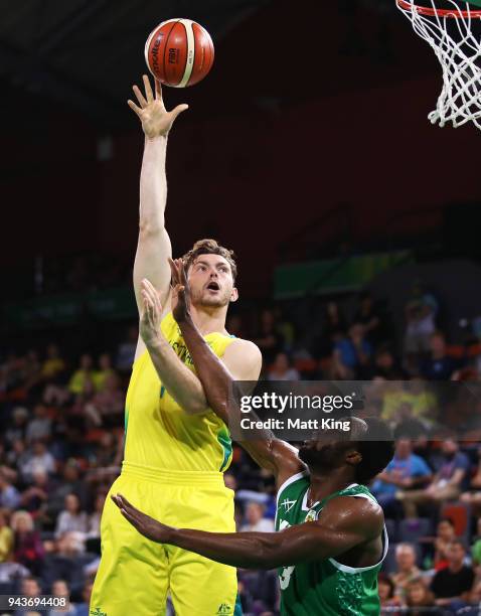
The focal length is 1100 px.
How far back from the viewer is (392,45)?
17.6 meters

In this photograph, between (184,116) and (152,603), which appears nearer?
(152,603)

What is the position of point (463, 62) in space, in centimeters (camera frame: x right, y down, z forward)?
(117, -128, 576)

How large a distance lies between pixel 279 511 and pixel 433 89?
46.5 ft

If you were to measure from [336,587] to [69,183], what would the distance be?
19.0 meters

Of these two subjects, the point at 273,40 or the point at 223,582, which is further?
the point at 273,40

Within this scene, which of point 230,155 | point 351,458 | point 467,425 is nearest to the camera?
point 351,458

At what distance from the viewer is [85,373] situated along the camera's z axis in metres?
15.2

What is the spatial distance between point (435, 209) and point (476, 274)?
2.55 meters

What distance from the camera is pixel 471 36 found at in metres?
5.73

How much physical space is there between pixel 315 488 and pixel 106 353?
12.7 m

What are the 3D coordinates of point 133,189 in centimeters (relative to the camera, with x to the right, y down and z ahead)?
(-207, -229, 2125)

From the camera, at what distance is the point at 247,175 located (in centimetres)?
1991

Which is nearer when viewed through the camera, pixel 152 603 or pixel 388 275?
pixel 152 603

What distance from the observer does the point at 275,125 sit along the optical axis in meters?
19.6

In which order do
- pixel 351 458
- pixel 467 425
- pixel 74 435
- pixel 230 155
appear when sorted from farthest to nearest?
pixel 230 155 → pixel 74 435 → pixel 467 425 → pixel 351 458

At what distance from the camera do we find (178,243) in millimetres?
19844

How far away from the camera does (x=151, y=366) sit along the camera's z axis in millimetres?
4789

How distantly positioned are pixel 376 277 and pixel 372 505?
1088 centimetres

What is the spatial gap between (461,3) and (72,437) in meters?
9.16

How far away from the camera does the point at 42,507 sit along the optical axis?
39.5 ft

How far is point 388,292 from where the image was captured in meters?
14.3

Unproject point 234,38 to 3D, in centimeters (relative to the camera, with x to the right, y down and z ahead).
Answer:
(-10, -474, 1936)
